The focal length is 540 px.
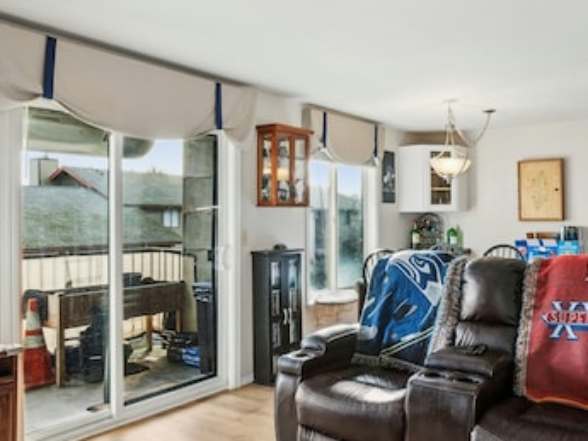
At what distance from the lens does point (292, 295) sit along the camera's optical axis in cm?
462

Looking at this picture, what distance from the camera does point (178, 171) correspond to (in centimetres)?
418

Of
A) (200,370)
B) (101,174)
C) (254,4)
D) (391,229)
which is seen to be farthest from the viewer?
(391,229)

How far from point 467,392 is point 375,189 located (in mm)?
4116

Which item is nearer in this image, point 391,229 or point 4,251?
point 4,251

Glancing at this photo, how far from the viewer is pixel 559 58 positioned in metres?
3.56

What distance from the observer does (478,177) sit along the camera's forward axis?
21.0 ft

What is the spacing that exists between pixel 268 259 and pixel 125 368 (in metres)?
1.33

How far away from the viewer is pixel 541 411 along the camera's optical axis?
90.0 inches

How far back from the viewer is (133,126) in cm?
356

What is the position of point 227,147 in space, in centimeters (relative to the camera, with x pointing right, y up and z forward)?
(-52, 58, 442)

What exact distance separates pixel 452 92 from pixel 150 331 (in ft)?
10.1

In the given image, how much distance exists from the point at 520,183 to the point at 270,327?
349 cm

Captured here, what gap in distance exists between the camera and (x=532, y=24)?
116 inches

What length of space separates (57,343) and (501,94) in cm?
391

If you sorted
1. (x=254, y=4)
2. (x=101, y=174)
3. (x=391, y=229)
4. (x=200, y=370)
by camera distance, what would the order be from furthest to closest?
(x=391, y=229) > (x=200, y=370) > (x=101, y=174) > (x=254, y=4)

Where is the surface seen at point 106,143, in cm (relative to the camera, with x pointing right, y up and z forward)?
(-120, 49, 367)

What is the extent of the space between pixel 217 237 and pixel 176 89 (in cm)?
120

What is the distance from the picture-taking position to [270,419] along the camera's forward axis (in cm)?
363

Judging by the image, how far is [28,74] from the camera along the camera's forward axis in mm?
3037

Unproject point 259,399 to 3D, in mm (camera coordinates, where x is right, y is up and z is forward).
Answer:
(-249, -1350, 4063)

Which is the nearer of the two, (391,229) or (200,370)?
(200,370)
